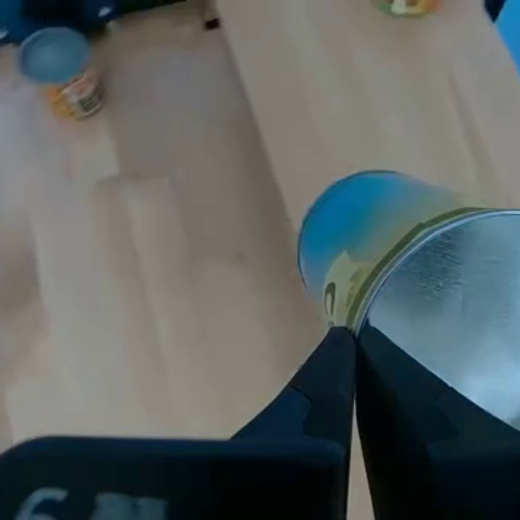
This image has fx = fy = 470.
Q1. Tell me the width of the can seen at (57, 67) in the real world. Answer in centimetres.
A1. 5.2 centimeters

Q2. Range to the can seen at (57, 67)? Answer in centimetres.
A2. 43.6 centimeters

